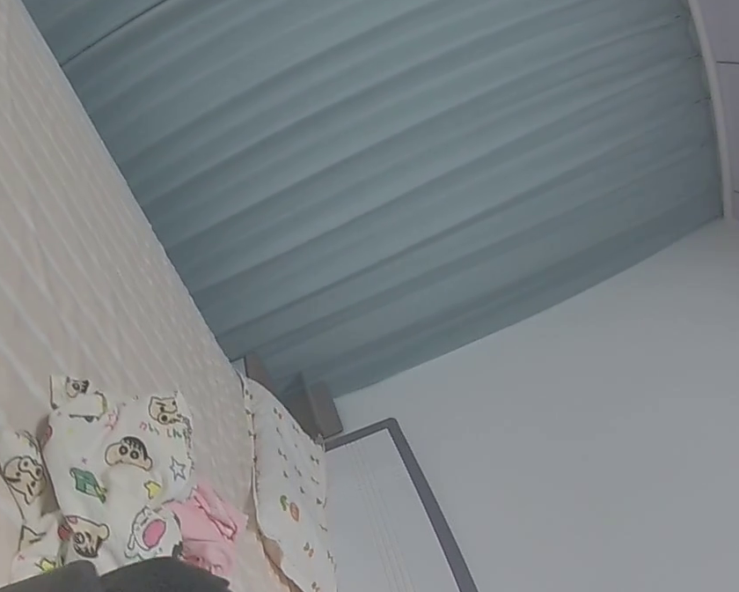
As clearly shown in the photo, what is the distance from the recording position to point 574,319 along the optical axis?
6.695ft

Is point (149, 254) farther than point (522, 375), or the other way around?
point (522, 375)

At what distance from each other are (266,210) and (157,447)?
52.87 inches

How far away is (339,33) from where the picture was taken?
5.061 ft

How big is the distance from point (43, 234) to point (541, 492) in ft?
4.731

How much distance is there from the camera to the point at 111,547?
316 millimetres

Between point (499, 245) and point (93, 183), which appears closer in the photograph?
point (93, 183)

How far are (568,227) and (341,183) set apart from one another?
102.9 centimetres

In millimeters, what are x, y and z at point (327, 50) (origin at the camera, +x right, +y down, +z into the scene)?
(-94, -850, 1550)

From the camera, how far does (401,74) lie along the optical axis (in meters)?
1.654

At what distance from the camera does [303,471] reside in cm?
138.2

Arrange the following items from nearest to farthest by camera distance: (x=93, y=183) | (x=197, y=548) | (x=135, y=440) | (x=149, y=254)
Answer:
(x=135, y=440) → (x=197, y=548) → (x=93, y=183) → (x=149, y=254)

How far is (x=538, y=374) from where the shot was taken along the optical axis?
1.813 meters

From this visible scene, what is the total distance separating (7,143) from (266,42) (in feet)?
3.699

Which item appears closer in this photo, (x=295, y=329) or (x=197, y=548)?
(x=197, y=548)

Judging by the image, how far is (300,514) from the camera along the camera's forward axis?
1079 mm

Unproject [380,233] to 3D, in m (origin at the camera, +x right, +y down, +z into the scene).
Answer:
(0.047, -0.241, 1.839)

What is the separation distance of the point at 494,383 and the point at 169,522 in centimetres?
161.7

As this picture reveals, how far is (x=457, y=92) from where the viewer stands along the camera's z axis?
68.39 inches

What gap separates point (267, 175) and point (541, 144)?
110.3 centimetres

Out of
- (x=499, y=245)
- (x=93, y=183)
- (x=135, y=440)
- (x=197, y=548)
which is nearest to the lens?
(x=135, y=440)

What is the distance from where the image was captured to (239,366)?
6.079ft

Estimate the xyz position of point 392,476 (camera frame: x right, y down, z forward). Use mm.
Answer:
(102, 587, 1510)
